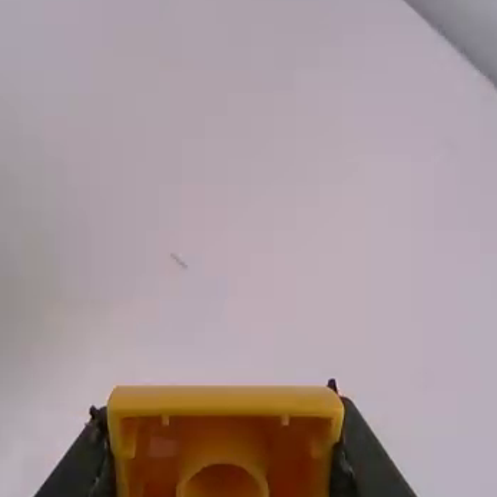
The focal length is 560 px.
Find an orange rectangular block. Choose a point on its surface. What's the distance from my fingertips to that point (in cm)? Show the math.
Where the fingertips would meet: pixel (197, 439), depth ≈ 9.5 cm
Orange rectangular block: pixel (221, 466), depth ≈ 7.2 cm
Forward = object depth - fingertip depth = 7.2 - 9.5 = -2.3 cm
Right of the fingertips ≈ 0.3 cm
Down from the fingertips ≈ -0.5 cm
Straight-line distance = sqrt(forward^2 + right^2 + down^2) = sqrt((-2.3)^2 + 0.3^2 + (-0.5)^2) = 2.4 cm
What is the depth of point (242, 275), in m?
0.241
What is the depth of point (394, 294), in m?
0.279
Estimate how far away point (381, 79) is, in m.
0.282
